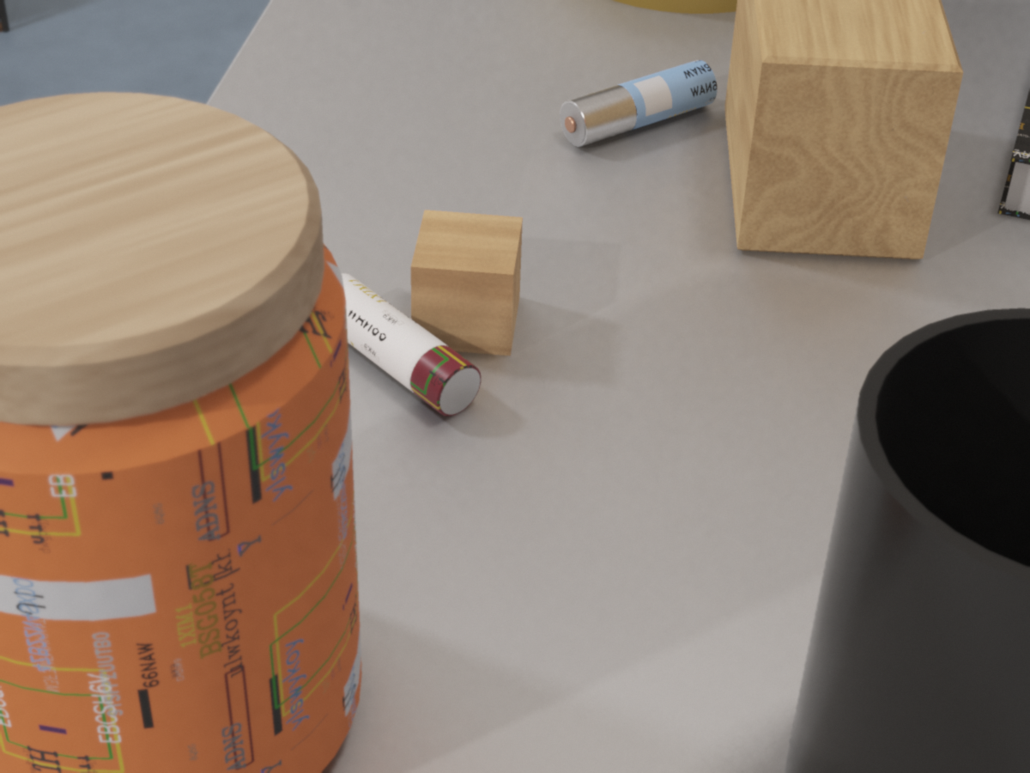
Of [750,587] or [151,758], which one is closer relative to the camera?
[151,758]

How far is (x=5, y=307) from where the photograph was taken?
25.4 centimetres

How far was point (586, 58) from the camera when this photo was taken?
564mm

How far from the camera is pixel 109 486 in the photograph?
0.847 ft

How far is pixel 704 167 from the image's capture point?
514 millimetres

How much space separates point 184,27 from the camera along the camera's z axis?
201.6 centimetres

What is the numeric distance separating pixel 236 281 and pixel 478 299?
0.174 meters

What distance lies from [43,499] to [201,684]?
50 mm

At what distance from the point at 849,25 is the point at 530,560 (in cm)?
17.4

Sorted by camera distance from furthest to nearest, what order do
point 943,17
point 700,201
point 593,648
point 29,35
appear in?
point 29,35
point 700,201
point 943,17
point 593,648

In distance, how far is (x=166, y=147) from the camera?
11.38 inches

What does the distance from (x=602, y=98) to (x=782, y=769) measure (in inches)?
9.43

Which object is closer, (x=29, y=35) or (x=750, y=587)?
(x=750, y=587)

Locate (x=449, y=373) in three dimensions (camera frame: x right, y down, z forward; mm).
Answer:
(-16, -3, 414)

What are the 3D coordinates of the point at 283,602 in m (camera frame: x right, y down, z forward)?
(-0.039, 0.037, 0.294)

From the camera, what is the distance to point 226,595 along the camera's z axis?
11.10 inches

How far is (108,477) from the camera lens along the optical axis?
25.7 centimetres
